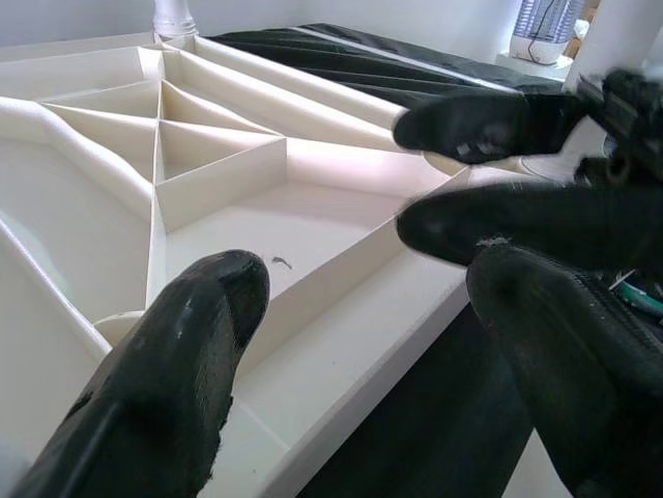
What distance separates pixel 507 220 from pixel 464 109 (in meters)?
0.078

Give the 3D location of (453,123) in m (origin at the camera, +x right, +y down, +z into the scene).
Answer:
(0.049, -0.051, 0.177)

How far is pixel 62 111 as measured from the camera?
0.300 meters

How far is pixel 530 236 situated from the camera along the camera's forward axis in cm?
11.5

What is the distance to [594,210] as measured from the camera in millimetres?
110

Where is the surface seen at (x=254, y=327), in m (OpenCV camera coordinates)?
(-0.018, 0.018, 0.092)

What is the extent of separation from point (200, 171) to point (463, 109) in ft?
0.495

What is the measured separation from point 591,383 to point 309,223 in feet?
0.676

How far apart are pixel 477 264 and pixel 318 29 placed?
0.835m

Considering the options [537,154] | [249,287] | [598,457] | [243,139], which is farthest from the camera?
[243,139]

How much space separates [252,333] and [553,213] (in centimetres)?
8.3

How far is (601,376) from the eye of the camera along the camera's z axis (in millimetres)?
60

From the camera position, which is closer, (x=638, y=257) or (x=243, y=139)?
(x=638, y=257)

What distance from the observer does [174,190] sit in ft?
0.771

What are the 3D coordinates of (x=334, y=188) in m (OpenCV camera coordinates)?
(-0.001, -0.040, 0.295)

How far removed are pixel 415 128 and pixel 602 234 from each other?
0.090m

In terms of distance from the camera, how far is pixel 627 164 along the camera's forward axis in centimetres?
13.5

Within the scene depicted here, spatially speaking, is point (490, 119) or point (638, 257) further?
point (490, 119)

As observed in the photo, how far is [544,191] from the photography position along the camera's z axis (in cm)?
11.2

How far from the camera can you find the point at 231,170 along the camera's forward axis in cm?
26.5

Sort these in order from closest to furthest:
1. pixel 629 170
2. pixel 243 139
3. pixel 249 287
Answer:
pixel 249 287 < pixel 629 170 < pixel 243 139

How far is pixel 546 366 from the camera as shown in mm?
71

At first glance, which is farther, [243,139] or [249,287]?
[243,139]
